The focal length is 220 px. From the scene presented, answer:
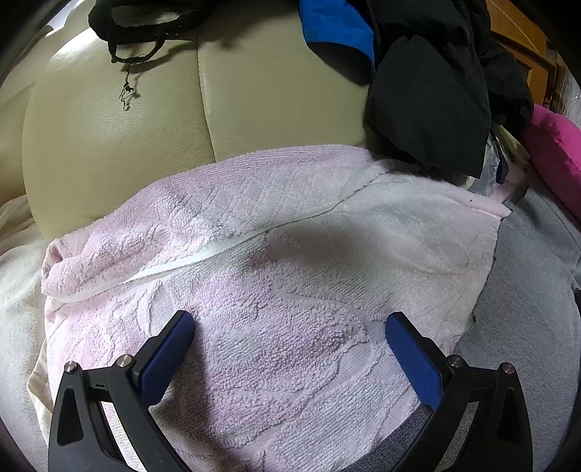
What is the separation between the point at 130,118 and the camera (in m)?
0.11

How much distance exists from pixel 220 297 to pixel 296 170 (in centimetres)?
11.6

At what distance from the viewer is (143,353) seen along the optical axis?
0.217 feet

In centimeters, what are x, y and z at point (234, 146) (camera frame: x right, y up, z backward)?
(-4.6, 8.6, -17.1)

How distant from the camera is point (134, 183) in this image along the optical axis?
140mm

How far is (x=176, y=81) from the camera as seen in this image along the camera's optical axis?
0.11 metres

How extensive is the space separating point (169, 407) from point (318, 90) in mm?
251

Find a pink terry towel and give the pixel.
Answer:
(254, 272)

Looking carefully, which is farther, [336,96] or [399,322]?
[336,96]

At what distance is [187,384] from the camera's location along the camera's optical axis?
0.08m

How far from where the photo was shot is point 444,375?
0.06 meters

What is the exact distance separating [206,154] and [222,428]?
0.18m

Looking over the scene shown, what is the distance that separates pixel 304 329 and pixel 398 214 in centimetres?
12.6

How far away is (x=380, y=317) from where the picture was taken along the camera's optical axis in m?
0.11

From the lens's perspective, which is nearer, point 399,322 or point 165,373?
point 165,373

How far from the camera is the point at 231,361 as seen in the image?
0.09 metres

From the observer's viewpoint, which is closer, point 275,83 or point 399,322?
point 399,322

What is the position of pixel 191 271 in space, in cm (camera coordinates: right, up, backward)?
(-5.4, -1.3, -11.7)
